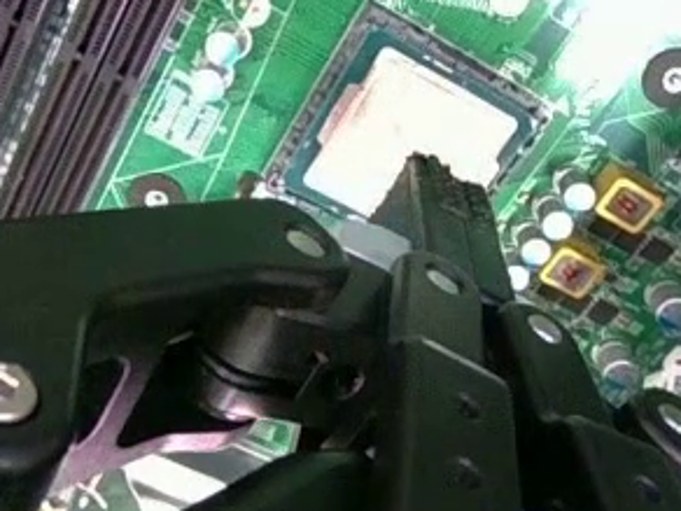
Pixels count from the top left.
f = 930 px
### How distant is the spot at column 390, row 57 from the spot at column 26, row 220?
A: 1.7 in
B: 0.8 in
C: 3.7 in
C: 3.7 in

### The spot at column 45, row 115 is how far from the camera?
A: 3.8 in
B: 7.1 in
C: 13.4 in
B: 7.1 in

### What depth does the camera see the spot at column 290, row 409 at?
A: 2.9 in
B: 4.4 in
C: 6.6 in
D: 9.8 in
B: 4.4 in

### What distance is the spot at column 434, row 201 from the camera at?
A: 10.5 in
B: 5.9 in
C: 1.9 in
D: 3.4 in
B: 5.9 in

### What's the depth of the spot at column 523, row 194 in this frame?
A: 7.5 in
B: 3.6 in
A: 7.5 in

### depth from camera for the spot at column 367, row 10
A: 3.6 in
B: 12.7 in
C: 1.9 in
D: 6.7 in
D: 6.7 in

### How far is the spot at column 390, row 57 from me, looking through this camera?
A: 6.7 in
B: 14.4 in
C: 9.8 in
A: 6.7 in

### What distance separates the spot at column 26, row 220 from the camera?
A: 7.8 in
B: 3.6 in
B: 3.6 in

